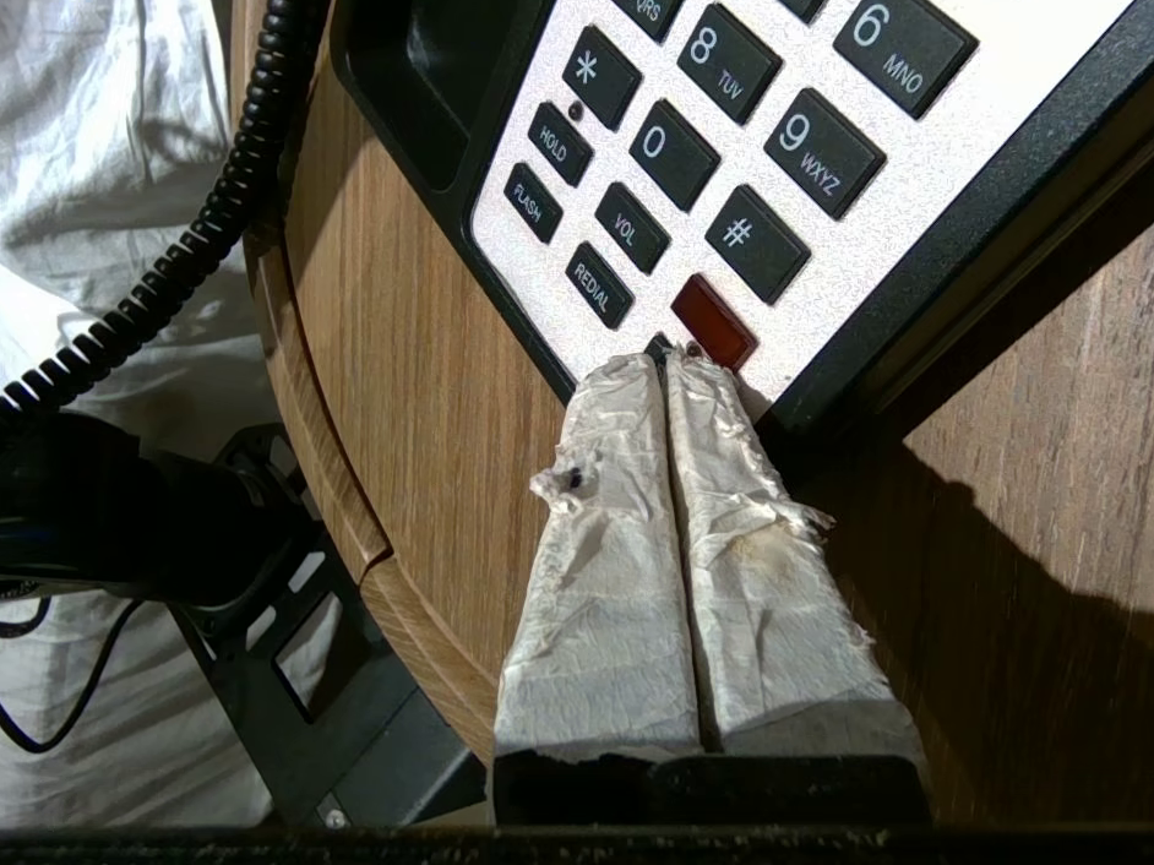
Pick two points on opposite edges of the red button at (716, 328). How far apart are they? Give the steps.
Physical size ≈ 1.6 cm
Opposite edges: (683, 289), (745, 362)
Size in pixels = √((745 - 683)² + (362 - 289)²) = 96 px
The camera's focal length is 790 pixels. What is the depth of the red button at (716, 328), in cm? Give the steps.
Depth = focal length × physical size / size in pixels = 790 × 1.6 / 96 = 13.2 cm
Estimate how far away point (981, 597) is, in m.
0.133
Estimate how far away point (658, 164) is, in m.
0.131
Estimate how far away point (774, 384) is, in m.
0.122
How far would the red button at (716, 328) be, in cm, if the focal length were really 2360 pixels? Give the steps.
Depth = focal length × physical size / size in pixels = 2360 × 1.6 / 96 = 39.3 cm
